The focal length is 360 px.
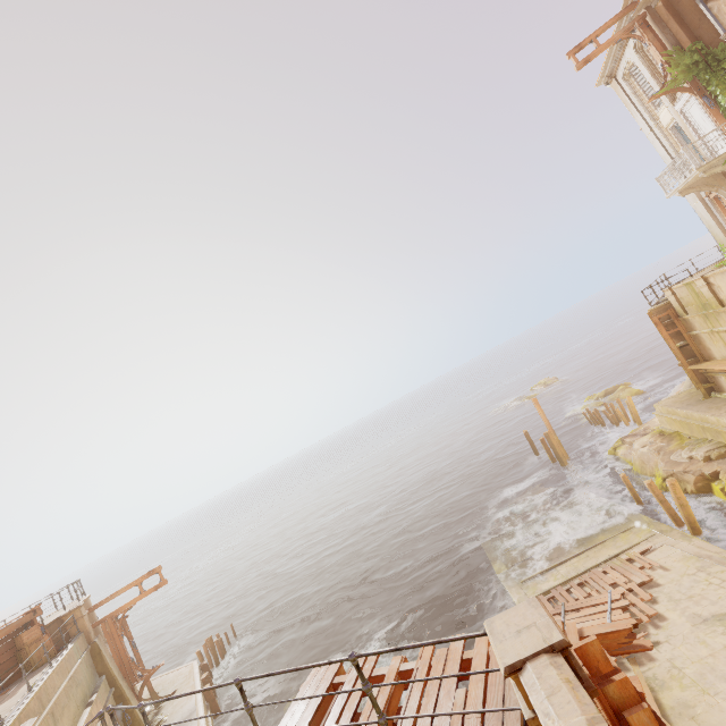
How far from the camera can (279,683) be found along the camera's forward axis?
20.5m

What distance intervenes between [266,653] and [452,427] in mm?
57699

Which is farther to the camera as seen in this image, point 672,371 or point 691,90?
point 672,371

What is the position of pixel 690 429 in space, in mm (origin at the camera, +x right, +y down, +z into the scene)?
(16214, 3288, 17984)

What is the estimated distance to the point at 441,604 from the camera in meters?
19.8

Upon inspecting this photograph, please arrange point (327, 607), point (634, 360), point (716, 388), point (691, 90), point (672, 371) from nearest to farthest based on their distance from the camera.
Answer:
1. point (691, 90)
2. point (716, 388)
3. point (327, 607)
4. point (672, 371)
5. point (634, 360)

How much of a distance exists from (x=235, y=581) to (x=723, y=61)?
59807mm

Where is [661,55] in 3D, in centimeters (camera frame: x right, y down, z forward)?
(1332, -1372, 1617)

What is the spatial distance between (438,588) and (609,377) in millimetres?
40955

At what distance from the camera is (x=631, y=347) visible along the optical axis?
197 ft

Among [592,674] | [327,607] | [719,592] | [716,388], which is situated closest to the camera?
[592,674]

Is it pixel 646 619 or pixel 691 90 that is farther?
pixel 691 90

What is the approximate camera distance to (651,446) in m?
19.4

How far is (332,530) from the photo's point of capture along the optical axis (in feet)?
151

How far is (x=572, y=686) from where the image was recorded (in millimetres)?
2369

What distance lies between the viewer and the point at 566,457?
27.0 metres

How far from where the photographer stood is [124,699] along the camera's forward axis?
16359mm

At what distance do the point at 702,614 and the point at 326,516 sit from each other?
50741mm

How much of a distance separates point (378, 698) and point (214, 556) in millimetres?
81934

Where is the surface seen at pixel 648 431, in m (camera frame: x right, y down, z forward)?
(17.41, 4.19, 22.16)

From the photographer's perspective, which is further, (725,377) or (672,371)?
(672,371)

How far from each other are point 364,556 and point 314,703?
2972cm

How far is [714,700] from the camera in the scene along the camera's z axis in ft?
25.0
